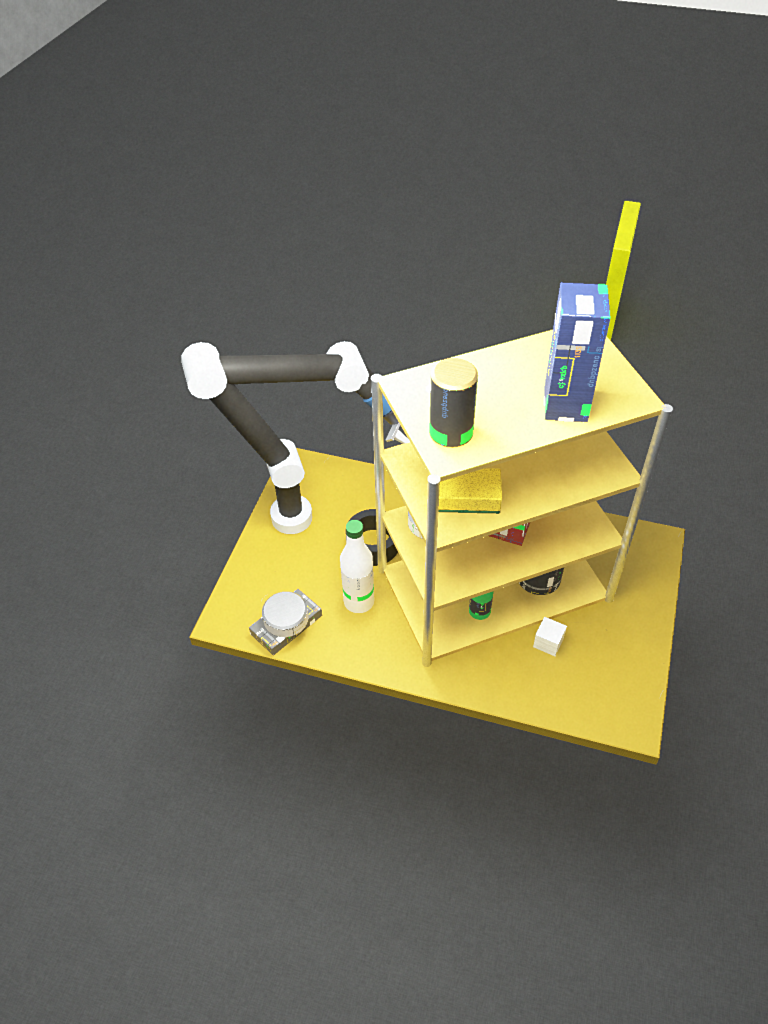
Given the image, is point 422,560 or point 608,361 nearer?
point 608,361

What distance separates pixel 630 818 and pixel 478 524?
1.084 meters

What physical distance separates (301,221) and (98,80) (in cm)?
167.0

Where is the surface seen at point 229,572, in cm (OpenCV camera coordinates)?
(-31.0, 12.1, 185.0)

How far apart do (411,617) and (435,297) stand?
1.972 metres

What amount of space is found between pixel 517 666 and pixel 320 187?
285.0 cm

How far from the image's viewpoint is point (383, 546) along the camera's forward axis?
1.776 meters

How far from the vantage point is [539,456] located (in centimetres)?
156.8

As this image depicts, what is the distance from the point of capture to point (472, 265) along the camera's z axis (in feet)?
11.732

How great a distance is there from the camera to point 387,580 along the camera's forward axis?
183.0 cm

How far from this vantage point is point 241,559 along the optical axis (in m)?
1.870

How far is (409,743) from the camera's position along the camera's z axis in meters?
2.308

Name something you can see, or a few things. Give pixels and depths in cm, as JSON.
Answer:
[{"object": "block", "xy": [549, 636], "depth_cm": 169.2}, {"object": "bottle", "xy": [357, 570], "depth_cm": 167.6}]

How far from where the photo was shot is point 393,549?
6.048 ft

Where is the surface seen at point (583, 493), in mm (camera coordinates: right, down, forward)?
(328, -30, 1514)

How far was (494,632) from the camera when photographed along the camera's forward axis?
1.738 metres

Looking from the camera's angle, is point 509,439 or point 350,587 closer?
point 509,439
